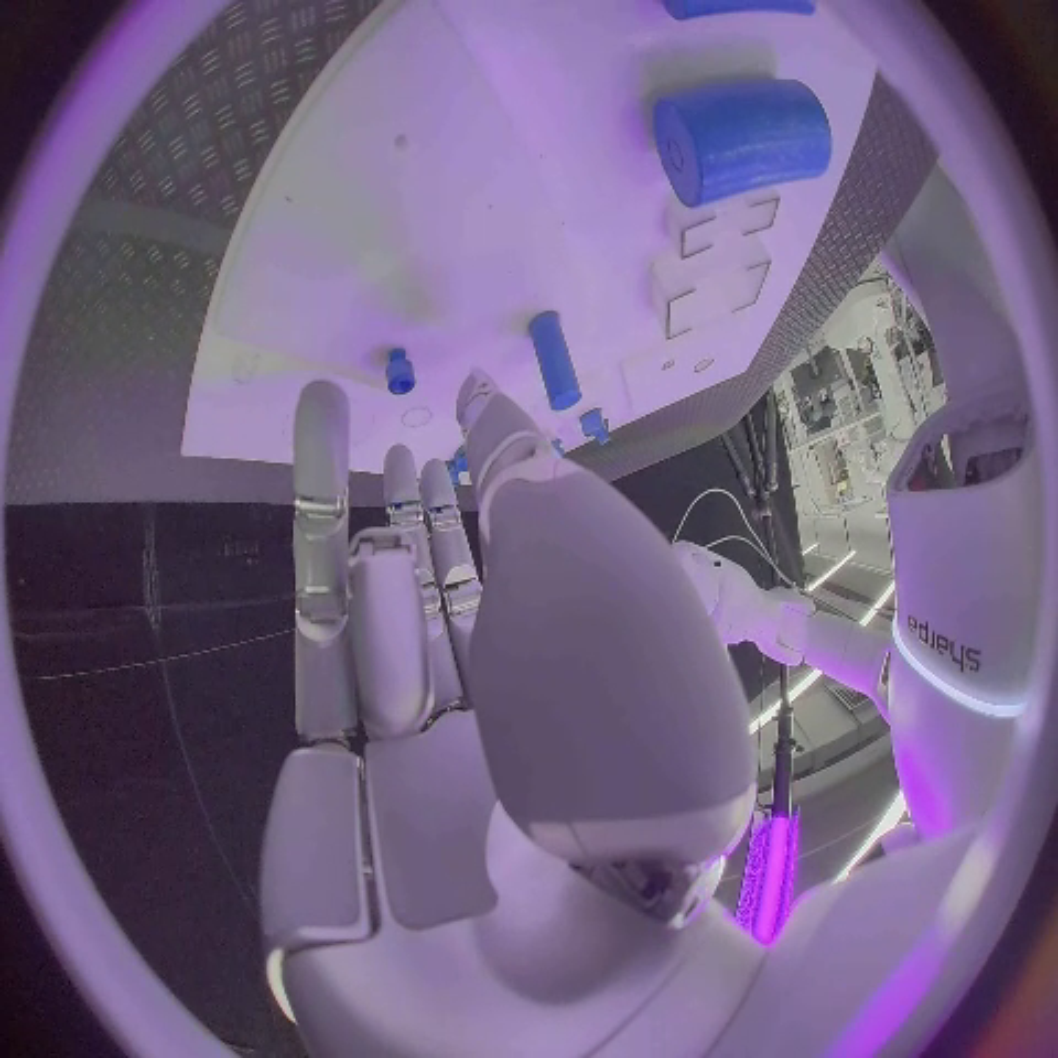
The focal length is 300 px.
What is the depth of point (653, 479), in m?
0.764
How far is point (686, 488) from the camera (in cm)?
73.3
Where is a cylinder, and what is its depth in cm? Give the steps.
Position in the image: (552, 353)
Edges: (542, 315), (568, 408)
Apparent size = √((568 - 542)² + (408 - 315)²) = 97 px
True size ≈ 4.2 cm
Depth = focal length · true size / apparent size = 300 · 4.2 / 97 = 13.0 cm
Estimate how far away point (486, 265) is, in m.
0.109
